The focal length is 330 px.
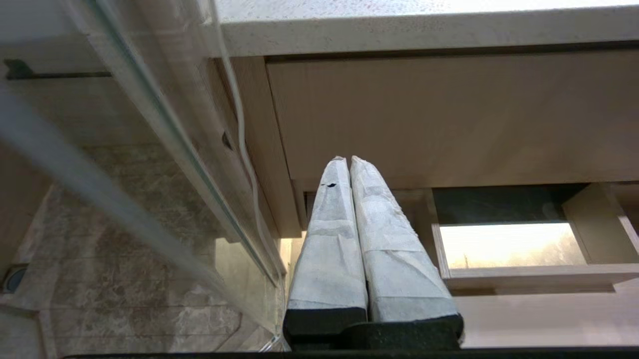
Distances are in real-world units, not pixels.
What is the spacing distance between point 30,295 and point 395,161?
1.03m

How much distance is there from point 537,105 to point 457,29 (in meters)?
0.20

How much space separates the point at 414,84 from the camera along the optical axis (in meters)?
0.40

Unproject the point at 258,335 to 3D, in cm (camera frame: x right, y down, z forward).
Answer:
(-15.8, 39.2, 80.8)

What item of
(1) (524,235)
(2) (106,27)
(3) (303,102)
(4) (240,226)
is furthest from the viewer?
(1) (524,235)

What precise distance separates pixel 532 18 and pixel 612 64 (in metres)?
0.16

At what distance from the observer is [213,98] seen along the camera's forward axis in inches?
14.03

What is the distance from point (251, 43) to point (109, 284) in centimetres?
86.7

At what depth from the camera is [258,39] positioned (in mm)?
313

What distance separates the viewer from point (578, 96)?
0.42 metres

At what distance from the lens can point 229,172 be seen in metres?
0.45

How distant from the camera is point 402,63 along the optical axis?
0.37m

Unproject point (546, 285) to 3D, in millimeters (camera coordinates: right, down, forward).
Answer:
(479, 224, 674)

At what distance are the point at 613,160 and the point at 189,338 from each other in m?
0.98

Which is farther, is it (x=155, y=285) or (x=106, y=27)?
(x=155, y=285)

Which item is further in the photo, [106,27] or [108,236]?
[108,236]

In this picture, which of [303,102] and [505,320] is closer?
[303,102]

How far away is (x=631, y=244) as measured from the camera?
587mm

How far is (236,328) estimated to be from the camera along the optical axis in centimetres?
82.4

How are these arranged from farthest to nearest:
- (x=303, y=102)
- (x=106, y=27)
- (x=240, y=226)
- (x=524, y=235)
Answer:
(x=524, y=235)
(x=240, y=226)
(x=303, y=102)
(x=106, y=27)

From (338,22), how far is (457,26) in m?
0.12

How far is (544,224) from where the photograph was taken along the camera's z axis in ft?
2.51

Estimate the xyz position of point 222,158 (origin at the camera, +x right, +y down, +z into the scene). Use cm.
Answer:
(-12.9, -3.0, 42.3)
